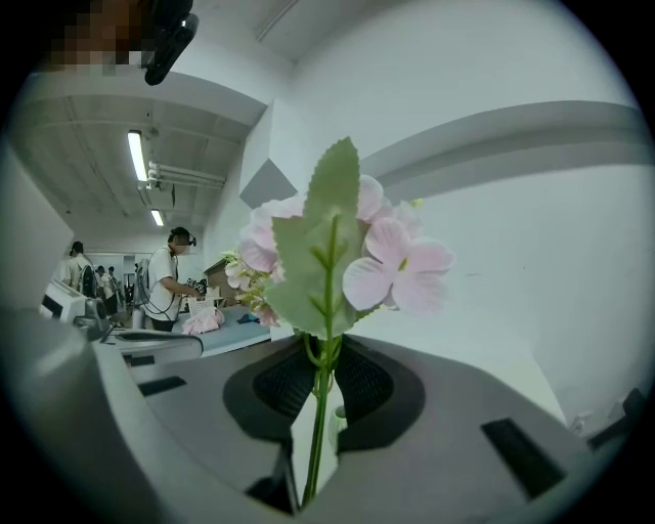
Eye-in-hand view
- what depth is the point at (x=318, y=304) at
Reply in plain English.
- The camera is 0.079 meters from the point at (x=318, y=304).
- The point at (x=446, y=229) or the point at (x=335, y=309), farther from camera? Reply in plain English.
- It's the point at (x=446, y=229).
- Checking: how far is the point at (x=326, y=313) from the point at (x=318, y=304)? Reply in plain English.
- They're about 0.007 meters apart.
- What distance separates the point at (x=255, y=200) from the point at (x=335, y=309)? Reply in plain English.
- ~0.868 meters
- Report the depth value at the point at (x=255, y=200). Reply in plain English.
- Depth: 0.758 meters.
